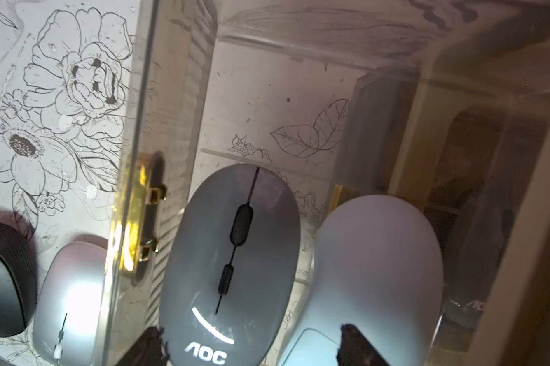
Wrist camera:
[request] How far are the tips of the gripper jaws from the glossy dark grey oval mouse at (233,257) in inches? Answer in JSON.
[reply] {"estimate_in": 1.4}
